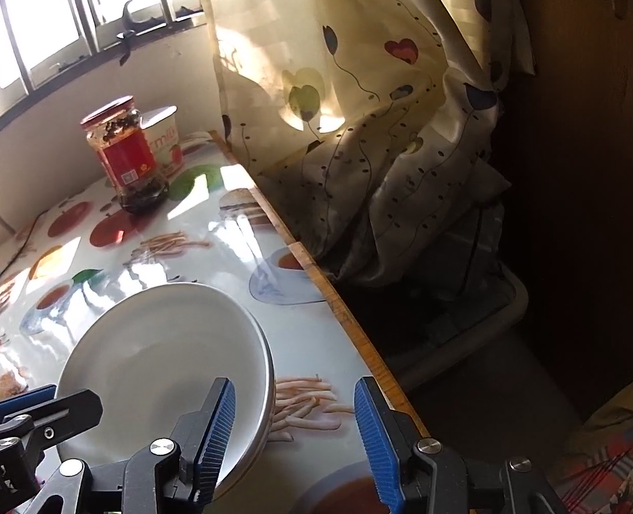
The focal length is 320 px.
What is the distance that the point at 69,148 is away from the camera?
0.43m

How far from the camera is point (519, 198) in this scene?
0.64 m

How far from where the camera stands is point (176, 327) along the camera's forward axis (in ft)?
0.48

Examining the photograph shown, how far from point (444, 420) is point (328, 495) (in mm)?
712

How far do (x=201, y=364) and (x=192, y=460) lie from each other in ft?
0.29

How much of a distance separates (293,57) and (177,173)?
218 mm

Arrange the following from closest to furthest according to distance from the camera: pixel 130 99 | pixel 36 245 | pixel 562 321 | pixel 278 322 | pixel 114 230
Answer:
pixel 278 322
pixel 130 99
pixel 114 230
pixel 36 245
pixel 562 321

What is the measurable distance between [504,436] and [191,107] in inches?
40.23

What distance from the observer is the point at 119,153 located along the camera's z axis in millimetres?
278

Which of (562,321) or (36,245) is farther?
(562,321)

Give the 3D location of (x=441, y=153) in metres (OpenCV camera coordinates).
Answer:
(0.157, -0.135, 0.366)

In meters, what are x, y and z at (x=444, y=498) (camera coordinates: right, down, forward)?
(0.030, 0.051, 0.051)

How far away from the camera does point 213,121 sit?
53.0cm

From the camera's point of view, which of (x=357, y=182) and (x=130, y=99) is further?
(x=357, y=182)

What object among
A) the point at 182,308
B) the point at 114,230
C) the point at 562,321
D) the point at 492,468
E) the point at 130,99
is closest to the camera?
the point at 492,468

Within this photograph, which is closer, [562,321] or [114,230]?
[114,230]

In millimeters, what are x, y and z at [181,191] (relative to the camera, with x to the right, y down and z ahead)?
(-159, -82, 351)

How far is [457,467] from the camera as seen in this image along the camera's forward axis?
0.06m

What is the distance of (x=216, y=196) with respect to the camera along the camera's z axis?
32.4 cm

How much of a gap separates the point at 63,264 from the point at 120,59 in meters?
0.37

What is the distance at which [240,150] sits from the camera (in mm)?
471

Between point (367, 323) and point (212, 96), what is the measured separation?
0.50 m

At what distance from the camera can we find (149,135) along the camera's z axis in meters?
0.34
